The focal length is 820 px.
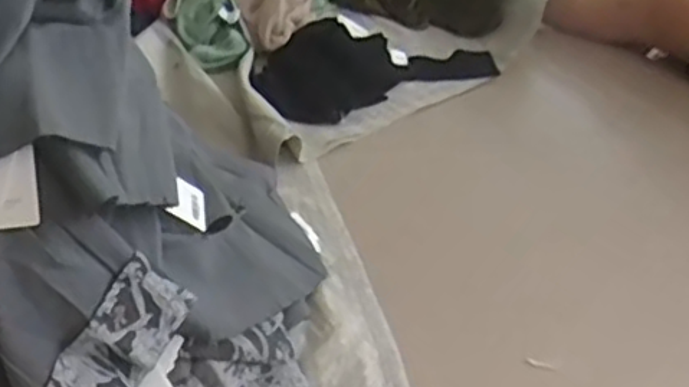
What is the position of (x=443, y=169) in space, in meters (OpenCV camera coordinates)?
(0.150, -0.036, 1.284)

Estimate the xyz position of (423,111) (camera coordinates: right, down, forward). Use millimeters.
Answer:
(124, -130, 1345)

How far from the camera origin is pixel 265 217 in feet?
3.389

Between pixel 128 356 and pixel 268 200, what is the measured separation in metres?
0.345

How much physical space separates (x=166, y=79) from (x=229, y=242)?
49.0 centimetres

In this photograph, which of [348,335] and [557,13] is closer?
[348,335]

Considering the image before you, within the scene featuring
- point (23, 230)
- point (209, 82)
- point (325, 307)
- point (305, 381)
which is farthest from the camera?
point (209, 82)

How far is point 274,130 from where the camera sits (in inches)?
45.29

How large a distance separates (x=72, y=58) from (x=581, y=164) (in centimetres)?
83.3

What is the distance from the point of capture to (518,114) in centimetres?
136.0

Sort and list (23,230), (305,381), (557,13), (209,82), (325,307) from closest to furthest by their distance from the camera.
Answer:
(23,230) → (305,381) → (325,307) → (209,82) → (557,13)

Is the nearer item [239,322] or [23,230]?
[23,230]

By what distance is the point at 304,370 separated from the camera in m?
0.894

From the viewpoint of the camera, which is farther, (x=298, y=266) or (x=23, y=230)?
(x=298, y=266)

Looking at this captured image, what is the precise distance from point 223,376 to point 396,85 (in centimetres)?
70.1

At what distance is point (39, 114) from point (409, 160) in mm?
681

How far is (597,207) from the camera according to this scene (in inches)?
49.08

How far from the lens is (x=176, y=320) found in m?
0.799

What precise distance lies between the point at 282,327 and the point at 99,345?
0.754ft

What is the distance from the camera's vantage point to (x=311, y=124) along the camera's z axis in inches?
50.74

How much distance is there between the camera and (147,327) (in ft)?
2.561

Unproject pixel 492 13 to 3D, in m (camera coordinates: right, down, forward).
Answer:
(0.260, -0.318, 1.522)

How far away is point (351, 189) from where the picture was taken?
120.9 centimetres
